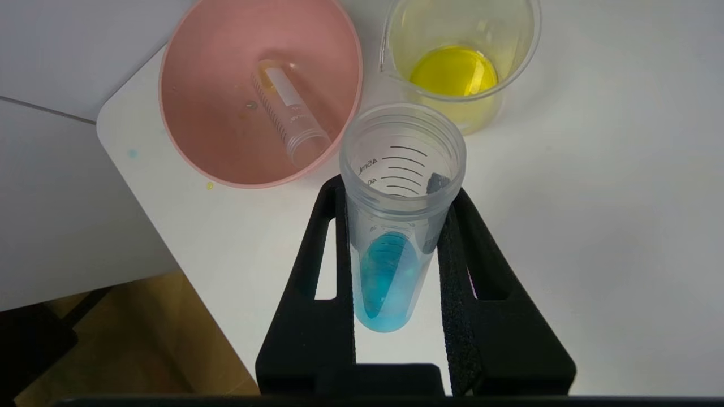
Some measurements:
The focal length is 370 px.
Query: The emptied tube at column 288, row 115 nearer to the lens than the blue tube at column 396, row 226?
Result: No
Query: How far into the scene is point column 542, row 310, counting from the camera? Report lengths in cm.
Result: 28.1
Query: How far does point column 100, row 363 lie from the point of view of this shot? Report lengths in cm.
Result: 126.7
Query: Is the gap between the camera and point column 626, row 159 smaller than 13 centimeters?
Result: No
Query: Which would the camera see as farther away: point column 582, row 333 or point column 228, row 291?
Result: point column 228, row 291
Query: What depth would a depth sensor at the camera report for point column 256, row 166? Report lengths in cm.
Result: 29.2
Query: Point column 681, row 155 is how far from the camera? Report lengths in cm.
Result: 26.5
